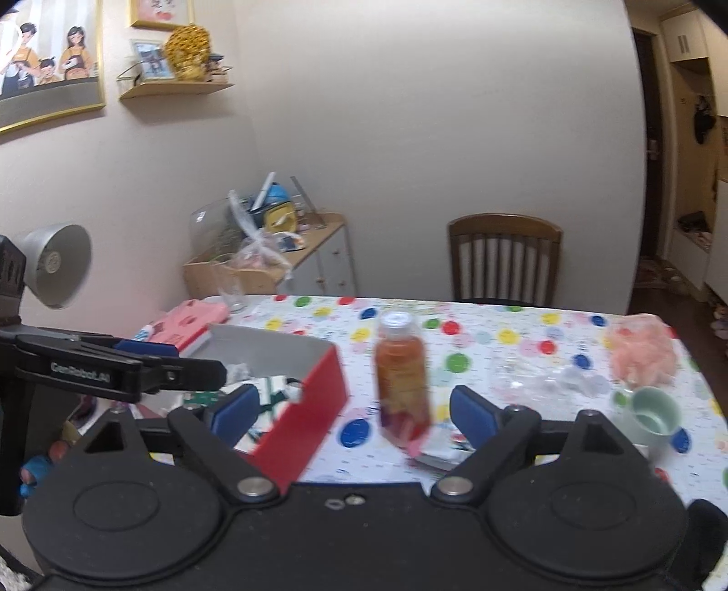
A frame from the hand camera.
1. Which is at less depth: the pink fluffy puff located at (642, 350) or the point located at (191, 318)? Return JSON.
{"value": "pink fluffy puff"}
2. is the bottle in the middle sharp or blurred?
It's blurred, with its edges looking smeared.
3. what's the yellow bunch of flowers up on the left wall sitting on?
It's sitting on a small wooden wall shelf, next to a framed picture.
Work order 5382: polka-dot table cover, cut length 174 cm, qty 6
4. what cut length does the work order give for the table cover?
The work order gives a cut length of 174 cm.
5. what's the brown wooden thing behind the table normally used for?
It's a chair, so it's for sitting on.
